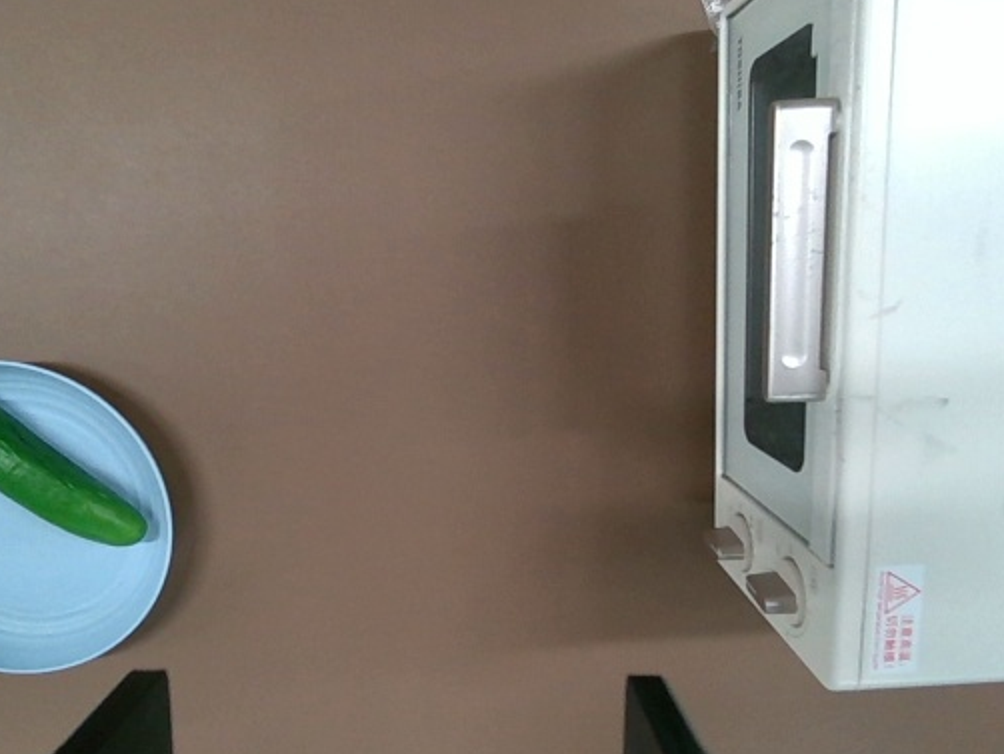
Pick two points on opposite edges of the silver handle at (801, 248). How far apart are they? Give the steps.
Real size ≈ 13.2 cm
Endpoints: (796, 401), (806, 100)
Apparent size = √((806 - 796)² + (401 - 100)²) = 301 px
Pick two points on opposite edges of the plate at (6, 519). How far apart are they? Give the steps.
Real size ≈ 22.6 cm
Endpoints: (6, 363), (6, 671)
Apparent size = 671 - 363 = 308 px
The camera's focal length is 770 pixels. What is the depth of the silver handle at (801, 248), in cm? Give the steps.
Depth = focal length · real size / apparent size = 770 · 13.2 / 301 = 33.8 cm
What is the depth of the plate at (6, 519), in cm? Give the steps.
Depth = focal length · real size / apparent size = 770 · 22.6 / 308 = 56.5 cm
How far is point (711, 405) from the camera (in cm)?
54.9
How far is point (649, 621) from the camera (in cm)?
58.0
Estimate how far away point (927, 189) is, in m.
0.320
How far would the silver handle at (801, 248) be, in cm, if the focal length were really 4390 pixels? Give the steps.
Depth = focal length · real size / apparent size = 4390 · 13.2 / 301 = 192.5 cm
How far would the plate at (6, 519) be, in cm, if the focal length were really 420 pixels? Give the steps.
Depth = focal length · real size / apparent size = 420 · 22.6 / 308 = 30.8 cm
